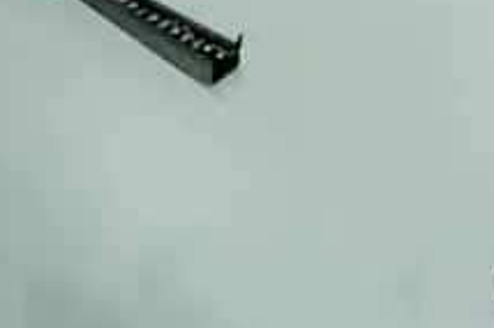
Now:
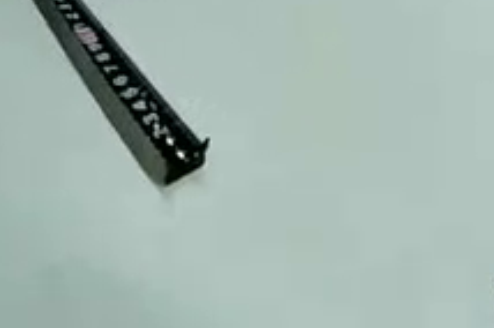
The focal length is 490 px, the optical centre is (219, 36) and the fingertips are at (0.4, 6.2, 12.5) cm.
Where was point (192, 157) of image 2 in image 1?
[229, 57]
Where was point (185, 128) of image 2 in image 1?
[218, 36]
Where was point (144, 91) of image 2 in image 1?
[175, 20]
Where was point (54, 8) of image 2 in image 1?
out of view
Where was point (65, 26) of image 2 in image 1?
out of view
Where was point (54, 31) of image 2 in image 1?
[81, 0]
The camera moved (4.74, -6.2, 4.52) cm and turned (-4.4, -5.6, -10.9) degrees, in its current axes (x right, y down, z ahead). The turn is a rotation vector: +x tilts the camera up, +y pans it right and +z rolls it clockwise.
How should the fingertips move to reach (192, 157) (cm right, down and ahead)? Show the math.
Same point in image 1: (229, 57)
Lens distortion: small
With the camera's turn undone = (229, 57) rotated by (4.4, 5.6, 10.9) degrees = (276, 26)
Disparity in y = 26 - 157 = -131 px
Pixels from centre = 26 - 36 = -10 px
Depth = (focal length * move down - pixels from centre * move ahead) / disparity = (490 * (-6.2) - (-10) * 4.52) / (-131) = (-3038 - (-45.2)) / (-131) = -2992.8 / (-131) = 22.8 cm
Right of the camera: about -1.3 cm
Down from the camera: about 5.8 cm
Offset = (right, down, depth) - fingertips = (-1.3, 5.8, 22.8) - (0.4, 6.2, 12.5) = (-1.7, -0.4, 10.3) cm
Between the fingers? no
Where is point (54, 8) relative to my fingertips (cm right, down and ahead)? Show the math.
Same point in image 1: out of view, so can't triangulate
Depth by eye: about 29.3 cm
Right of the camera: about -10.3 cm
Down from the camera: about -1.8 cm
Offset = (right, down, depth) - fingertips = (-10.3, -1.8, 29.3) - (0.4, 6.2, 12.5) = (-10.7, -8.0, 16.8) cm
Between the fingers? no
